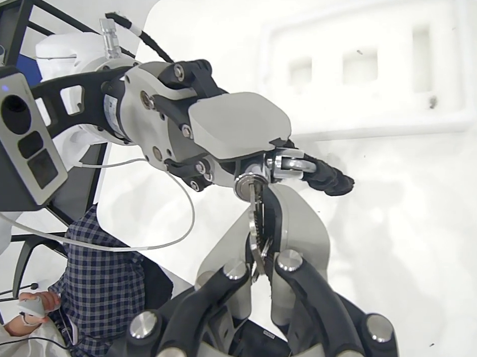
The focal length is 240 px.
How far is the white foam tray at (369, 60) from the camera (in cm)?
34.8
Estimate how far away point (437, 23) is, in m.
0.310
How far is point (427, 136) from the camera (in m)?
0.339
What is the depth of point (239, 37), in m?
0.466
